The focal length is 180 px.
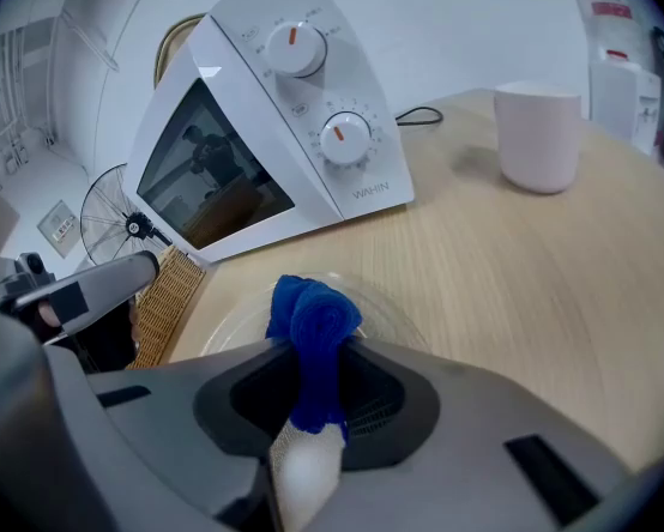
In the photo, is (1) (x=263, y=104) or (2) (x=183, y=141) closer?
(1) (x=263, y=104)

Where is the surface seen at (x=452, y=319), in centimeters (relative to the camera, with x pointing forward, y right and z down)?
(11.0, 8.1, 3.7)

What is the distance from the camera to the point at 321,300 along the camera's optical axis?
99 millimetres

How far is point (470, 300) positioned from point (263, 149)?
7.66 inches

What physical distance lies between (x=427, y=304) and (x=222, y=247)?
12.56 inches

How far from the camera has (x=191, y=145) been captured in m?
0.145

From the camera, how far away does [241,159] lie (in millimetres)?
158

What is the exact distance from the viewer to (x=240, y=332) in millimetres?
194

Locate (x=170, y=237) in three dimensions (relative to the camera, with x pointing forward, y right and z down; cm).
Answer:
(29.8, -33.8, -5.3)

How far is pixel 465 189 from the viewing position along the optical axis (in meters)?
0.167

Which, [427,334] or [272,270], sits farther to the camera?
[272,270]

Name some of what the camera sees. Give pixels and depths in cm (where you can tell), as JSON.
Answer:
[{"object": "white mug", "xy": [538, 133]}, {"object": "bunched blue cloth", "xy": [315, 307], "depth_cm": 9.8}, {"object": "glass turntable plate", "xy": [229, 322]}]

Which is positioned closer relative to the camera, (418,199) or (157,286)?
(418,199)

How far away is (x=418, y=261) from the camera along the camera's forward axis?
0.489 feet

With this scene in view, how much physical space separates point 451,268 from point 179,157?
0.313 m

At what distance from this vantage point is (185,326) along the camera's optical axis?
0.271m

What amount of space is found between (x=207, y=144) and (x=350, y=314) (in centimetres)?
21.6

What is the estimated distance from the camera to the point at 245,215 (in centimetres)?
22.3
